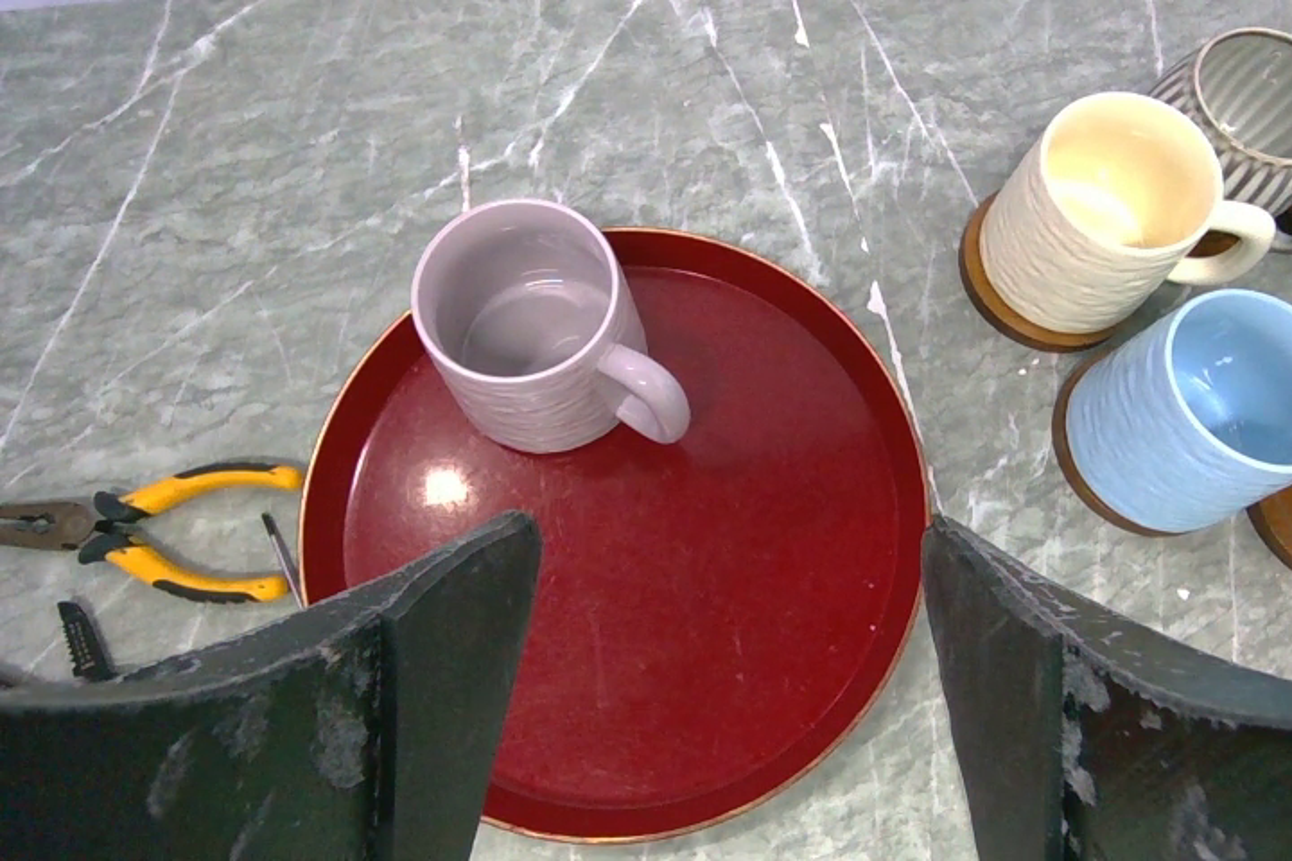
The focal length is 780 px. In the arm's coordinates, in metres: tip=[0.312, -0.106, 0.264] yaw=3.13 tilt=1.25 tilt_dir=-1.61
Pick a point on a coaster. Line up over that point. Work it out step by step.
Coaster: pixel (1054, 341)
Going straight down, the gripper lands at: (703, 645)
Offset right in the image ≈ 0.190 m
Offset up in the image ≈ 0.166 m
Image right, in the arm's axes = (cos(yaw), sin(yaw)) = (cos(3.13), sin(3.13)) = (-1.000, 0.012)
Image up, in the arm's axes = (-sin(yaw), cos(yaw)) = (-0.012, -1.000)
Move = offset right * image right + offset up * image up = 0.190 * (-1.000, 0.012) + 0.166 * (-0.012, -1.000) = (-0.192, -0.164) m
New position = tip + move = (0.312, -0.106) + (-0.192, -0.164) = (0.120, -0.270) m
Length of the move = sqrt((-0.192)^2 + (-0.164)^2) = 0.253 m
Lined up before the move (within 0.02 m)? 0.253 >= 0.02, so no
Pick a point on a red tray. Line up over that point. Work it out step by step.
Red tray: pixel (725, 601)
Going straight down, the gripper lands at: (703, 645)
Offset right in the image ≈ 0.010 m
Offset up in the image ≈ 0.021 m
Image right, in the arm's axes = (cos(yaw), sin(yaw)) = (cos(3.13), sin(3.13)) = (-1.000, 0.012)
Image up, in the arm's axes = (-sin(yaw), cos(yaw)) = (-0.012, -1.000)
Move = offset right * image right + offset up * image up = 0.010 * (-1.000, 0.012) + 0.021 * (-0.012, -1.000) = (-0.010, -0.021) m
New position = tip + move = (0.312, -0.106) + (-0.010, -0.021) = (0.302, -0.127) m
Length of the move = sqrt((-0.010)^2 + (-0.021)^2) = 0.023 m
Lined up before the move (within 0.02 m)? 0.023 >= 0.02, so no
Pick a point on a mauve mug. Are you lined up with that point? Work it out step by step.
Mauve mug: pixel (524, 318)
Going straight down, the gripper lands at: (703, 645)
Offset right in the image ≈ -0.103 m
Offset up in the image ≈ 0.170 m
Image right, in the arm's axes = (cos(yaw), sin(yaw)) = (cos(3.13), sin(3.13)) = (-1.000, 0.012)
Image up, in the arm's axes = (-sin(yaw), cos(yaw)) = (-0.012, -1.000)
Move = offset right * image right + offset up * image up = -0.103 * (-1.000, 0.012) + 0.170 * (-0.012, -1.000) = (0.101, -0.171) m
New position = tip + move = (0.312, -0.106) + (0.101, -0.171) = (0.413, -0.277) m
Length of the move = sqrt(0.101^2 + (-0.171)^2) = 0.199 m
Lined up (within 0.02 m)? 0.199 >= 0.02, so no
